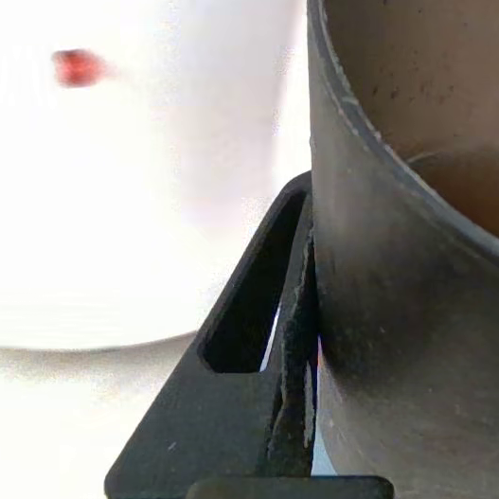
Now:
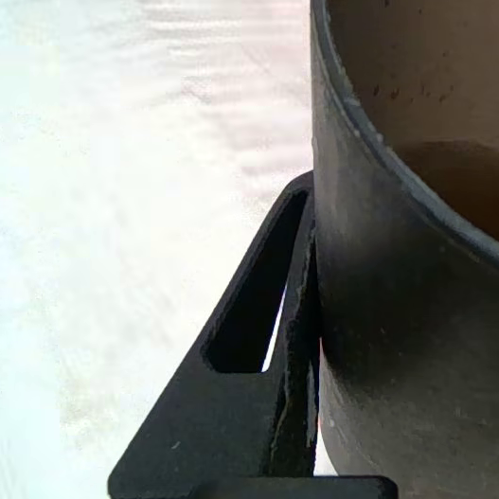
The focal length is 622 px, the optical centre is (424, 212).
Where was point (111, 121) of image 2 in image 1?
out of view
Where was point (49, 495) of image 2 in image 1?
out of view
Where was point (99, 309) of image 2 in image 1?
out of view
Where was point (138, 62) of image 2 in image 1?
out of view
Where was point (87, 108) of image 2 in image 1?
out of view
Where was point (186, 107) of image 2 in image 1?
out of view
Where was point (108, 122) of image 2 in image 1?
out of view
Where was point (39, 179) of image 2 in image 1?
out of view
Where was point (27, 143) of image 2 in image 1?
out of view
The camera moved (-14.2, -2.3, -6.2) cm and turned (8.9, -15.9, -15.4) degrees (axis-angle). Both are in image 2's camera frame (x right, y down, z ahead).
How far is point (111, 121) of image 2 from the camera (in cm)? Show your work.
In image 1: out of view, so can't triangulate
Estimated depth ≈ 33.8 cm
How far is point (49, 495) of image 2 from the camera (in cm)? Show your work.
In image 1: out of view, so can't triangulate
Estimated depth ≈ 21.4 cm
